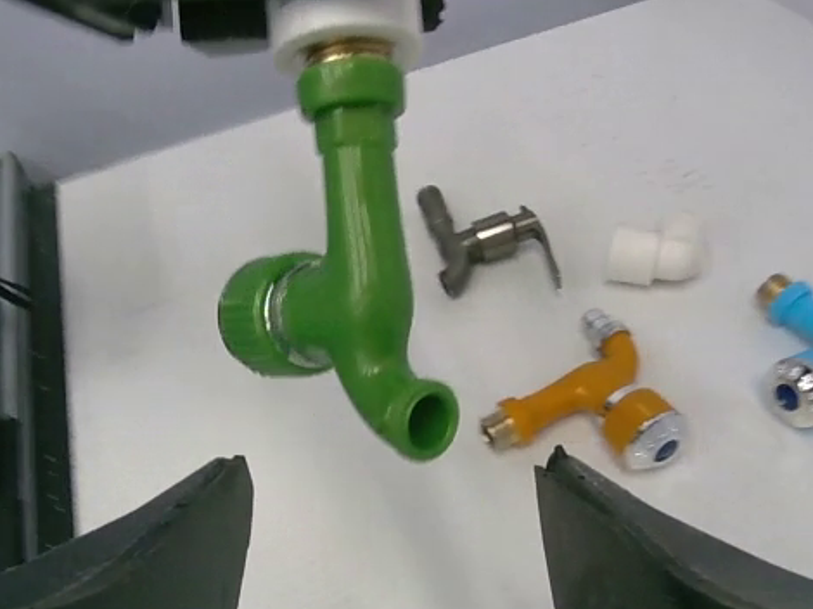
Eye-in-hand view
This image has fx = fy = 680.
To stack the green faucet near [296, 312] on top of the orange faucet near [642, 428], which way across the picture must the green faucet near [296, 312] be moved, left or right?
right
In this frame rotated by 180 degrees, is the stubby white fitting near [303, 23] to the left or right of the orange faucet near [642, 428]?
right
